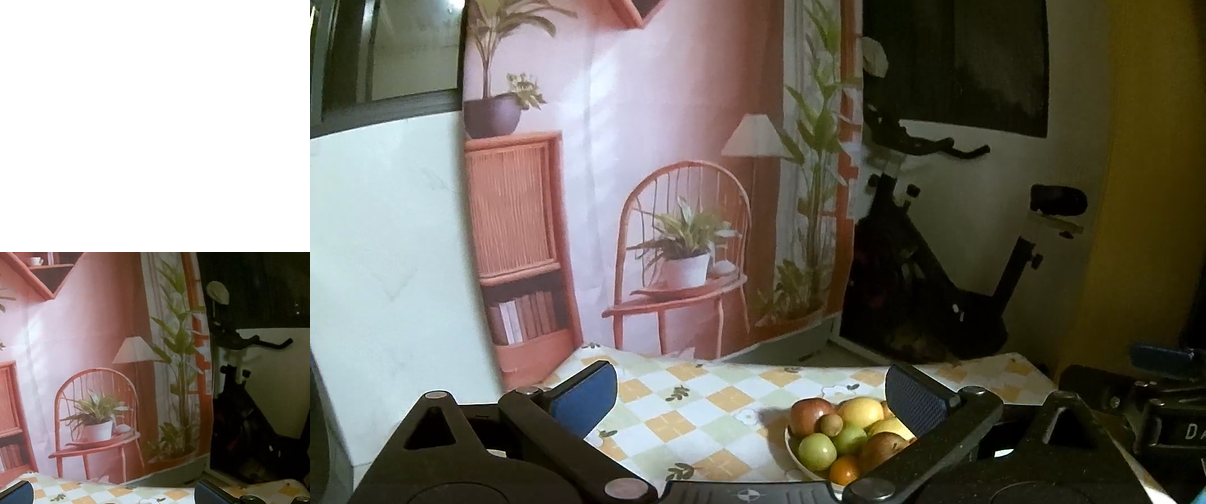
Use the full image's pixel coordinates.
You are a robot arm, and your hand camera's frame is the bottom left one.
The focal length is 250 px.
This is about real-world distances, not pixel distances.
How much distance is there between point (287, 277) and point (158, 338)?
3.359 feet

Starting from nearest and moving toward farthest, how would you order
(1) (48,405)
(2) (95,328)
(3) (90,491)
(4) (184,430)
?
(3) (90,491) < (1) (48,405) < (2) (95,328) < (4) (184,430)

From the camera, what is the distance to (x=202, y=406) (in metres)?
1.450

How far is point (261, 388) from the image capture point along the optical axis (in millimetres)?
1585

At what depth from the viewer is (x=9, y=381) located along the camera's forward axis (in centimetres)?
88.4

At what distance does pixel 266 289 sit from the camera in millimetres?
1593

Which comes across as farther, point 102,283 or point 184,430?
point 184,430

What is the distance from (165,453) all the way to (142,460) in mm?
150

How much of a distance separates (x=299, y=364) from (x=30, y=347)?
1.440m

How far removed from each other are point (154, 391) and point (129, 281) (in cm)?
57.1

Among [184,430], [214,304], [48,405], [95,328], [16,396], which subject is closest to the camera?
[16,396]

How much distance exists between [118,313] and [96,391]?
1.259 feet

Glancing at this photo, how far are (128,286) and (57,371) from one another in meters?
0.533

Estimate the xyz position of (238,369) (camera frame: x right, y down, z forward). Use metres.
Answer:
(0.509, -0.065, 1.464)

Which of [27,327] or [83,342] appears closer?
[27,327]

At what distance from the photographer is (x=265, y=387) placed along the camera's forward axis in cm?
155.7

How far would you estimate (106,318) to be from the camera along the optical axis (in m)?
1.111

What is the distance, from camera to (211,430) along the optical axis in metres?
1.508

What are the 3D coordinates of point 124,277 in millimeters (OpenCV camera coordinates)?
(-130, -498, 1152)

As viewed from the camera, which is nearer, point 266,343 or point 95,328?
point 95,328

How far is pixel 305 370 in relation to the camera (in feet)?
4.258

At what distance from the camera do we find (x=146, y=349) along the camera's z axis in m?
1.234

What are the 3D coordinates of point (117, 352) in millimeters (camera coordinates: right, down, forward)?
(-172, -121, 1150)
